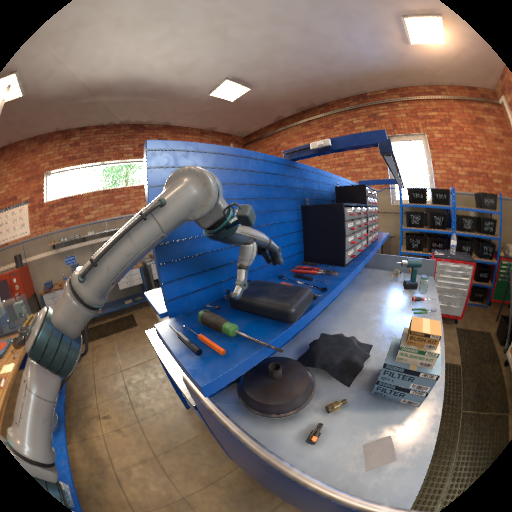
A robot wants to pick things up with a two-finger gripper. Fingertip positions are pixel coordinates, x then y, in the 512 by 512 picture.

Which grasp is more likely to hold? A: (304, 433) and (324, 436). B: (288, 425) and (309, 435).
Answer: A

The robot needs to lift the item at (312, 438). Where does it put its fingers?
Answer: [[307, 431], [323, 436]]

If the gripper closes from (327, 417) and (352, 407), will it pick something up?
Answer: No

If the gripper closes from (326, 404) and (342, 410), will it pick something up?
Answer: Yes

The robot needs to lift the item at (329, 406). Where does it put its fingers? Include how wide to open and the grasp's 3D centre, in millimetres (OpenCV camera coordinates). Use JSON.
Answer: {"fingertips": [[333, 400], [339, 415]], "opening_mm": 66, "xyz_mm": [249, 469, 418]}

